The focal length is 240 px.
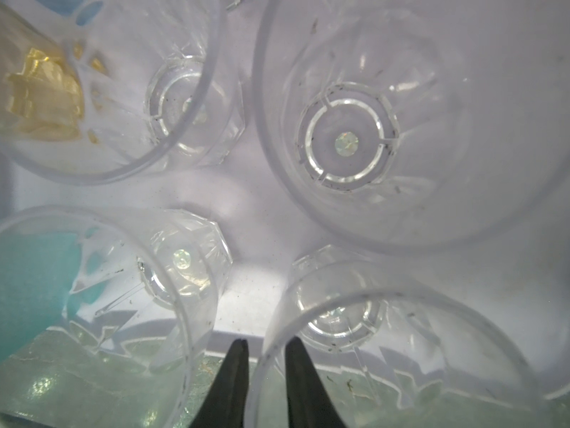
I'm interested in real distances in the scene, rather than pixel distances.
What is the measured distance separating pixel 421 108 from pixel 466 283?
10.3cm

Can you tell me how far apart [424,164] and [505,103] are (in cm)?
5.2

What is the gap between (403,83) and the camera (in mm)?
146

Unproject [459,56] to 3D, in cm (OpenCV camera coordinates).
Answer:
(9.8, -8.4, 14.4)

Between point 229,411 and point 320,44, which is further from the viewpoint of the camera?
point 320,44

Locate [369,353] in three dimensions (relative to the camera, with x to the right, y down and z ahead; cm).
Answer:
(5.1, 7.9, 15.0)

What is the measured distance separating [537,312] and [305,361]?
166 millimetres

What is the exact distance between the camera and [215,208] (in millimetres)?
156

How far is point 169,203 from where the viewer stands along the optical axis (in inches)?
6.13

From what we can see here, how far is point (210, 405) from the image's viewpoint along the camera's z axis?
60 mm

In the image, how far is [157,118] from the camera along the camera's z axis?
150 millimetres

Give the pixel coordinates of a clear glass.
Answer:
(338,315)

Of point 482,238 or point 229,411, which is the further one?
point 482,238

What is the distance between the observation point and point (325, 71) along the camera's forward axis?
0.15m

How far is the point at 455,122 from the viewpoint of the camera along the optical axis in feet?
0.49

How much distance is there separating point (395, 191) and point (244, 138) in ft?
0.32

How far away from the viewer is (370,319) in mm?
155
